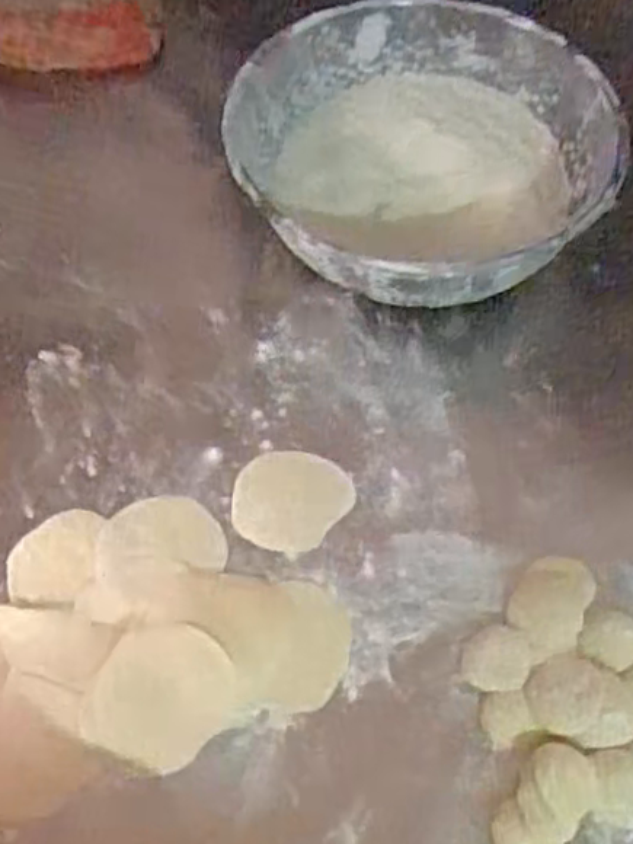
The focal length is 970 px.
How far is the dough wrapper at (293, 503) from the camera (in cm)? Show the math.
Edges: (231, 502), (356, 502)
True size ~ 6.7 cm
Size in pixels = 356 - 231 = 125 px
Depth = focal length * true size / size in pixels = 970 * 6.7 / 125 = 52.0 cm
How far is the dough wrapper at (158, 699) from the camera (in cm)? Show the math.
Edges: (81, 702), (238, 701)
True size ~ 7.4 cm
Size in pixels = sqrt((238 - 81)**2 + (702 - 701)**2) = 157 px
Depth = focal length * true size / size in pixels = 970 * 7.4 / 157 = 45.7 cm
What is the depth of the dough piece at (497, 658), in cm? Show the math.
Edges: (461, 658), (534, 658)
True size ~ 3.6 cm
Size in pixels = 534 - 461 = 73 px
Depth = focal length * true size / size in pixels = 970 * 3.6 / 73 = 47.8 cm
